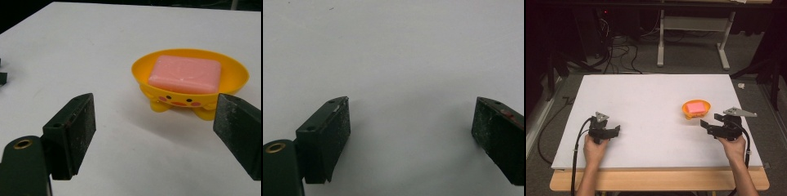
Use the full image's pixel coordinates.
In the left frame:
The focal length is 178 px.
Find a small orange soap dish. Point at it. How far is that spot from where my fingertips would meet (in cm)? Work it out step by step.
Where the fingertips would meet: pixel (154, 108), depth ~ 11.2 cm
Small orange soap dish: pixel (178, 98), depth ~ 18.2 cm
Ahead = object depth - fingertip depth = 18.2 - 11.2 = 7.0 cm
Right of the fingertips ~ 3.0 cm
Down from the fingertips ~ -0.6 cm
Straight-line distance = sqrt(ahead**2 + right**2 + down**2) = sqrt(7.0**2 + 3.0**2 + (-0.6)**2) = 7.6 cm
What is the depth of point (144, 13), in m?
0.425
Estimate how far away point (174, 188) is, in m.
0.176
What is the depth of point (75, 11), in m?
0.506
